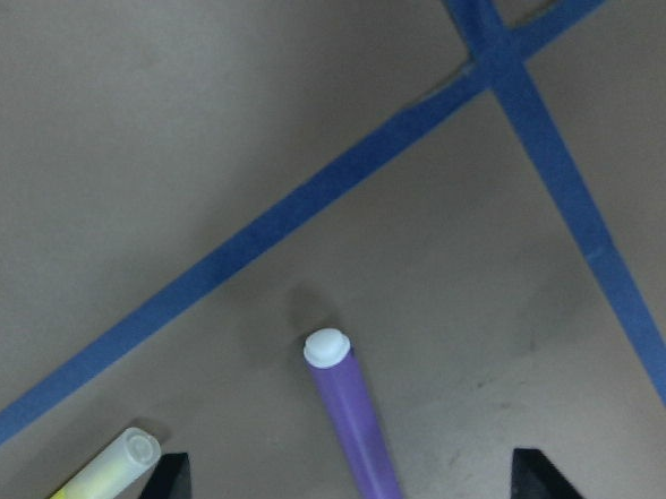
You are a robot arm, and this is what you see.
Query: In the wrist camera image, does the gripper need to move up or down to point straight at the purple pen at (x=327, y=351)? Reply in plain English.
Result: For pointing at the purple pen at (x=327, y=351), the required shift in the wrist image is up.
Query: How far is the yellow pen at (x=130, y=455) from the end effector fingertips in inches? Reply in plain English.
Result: The yellow pen at (x=130, y=455) lies roughly 2.9 inches from the fingertips.
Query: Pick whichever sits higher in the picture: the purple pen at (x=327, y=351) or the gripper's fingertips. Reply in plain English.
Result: The purple pen at (x=327, y=351) is higher in the picture.
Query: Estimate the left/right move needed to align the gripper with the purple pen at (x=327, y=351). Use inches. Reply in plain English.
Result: Measured left/right from the fingertips, the purple pen at (x=327, y=351) sits 0.2 inches left.
